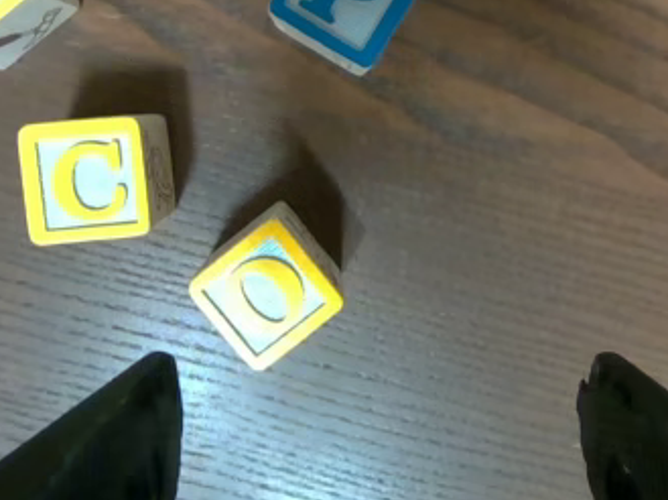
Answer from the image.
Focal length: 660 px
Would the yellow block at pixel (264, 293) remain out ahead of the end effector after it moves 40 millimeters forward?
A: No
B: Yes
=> B
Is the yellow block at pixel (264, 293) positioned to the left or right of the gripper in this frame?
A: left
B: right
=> A
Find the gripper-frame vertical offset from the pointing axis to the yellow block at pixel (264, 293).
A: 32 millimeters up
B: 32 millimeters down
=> B
